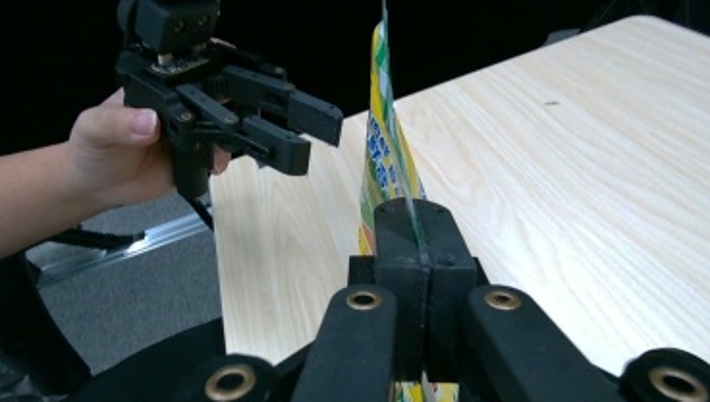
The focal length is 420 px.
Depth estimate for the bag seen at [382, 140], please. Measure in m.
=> 0.115m
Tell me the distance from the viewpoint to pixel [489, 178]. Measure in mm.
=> 388mm
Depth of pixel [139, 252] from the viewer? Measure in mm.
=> 1336mm
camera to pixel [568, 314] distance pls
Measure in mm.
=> 281mm
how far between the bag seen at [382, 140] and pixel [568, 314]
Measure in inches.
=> 9.3in
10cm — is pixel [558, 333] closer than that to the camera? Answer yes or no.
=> Yes
